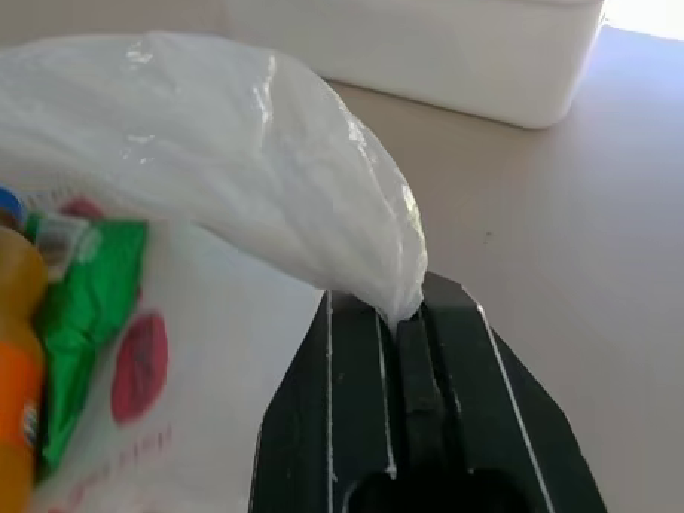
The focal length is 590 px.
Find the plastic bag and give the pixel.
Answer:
(199, 139)

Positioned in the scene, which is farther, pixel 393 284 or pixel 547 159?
pixel 547 159

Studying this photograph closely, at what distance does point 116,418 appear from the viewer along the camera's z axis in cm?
21.8

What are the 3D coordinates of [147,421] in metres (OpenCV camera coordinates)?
(-0.073, 0.062, 0.219)

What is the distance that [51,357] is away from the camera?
0.218 metres

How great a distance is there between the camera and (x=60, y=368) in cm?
21.6

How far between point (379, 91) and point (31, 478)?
318 mm

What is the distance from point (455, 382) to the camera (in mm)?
64

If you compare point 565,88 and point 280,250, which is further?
point 565,88

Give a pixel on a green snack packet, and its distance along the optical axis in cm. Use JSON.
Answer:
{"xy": [89, 308], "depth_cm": 23.6}

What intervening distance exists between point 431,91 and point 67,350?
277 millimetres

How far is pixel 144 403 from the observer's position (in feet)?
0.730

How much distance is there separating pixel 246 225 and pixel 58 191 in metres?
0.205

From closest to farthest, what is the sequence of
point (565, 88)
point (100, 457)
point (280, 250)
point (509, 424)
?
point (509, 424), point (280, 250), point (100, 457), point (565, 88)

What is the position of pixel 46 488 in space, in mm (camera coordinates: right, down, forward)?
(-102, 80, 200)

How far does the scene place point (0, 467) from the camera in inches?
7.06

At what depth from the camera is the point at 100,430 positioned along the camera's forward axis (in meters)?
0.215

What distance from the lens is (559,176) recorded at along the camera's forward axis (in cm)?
34.8
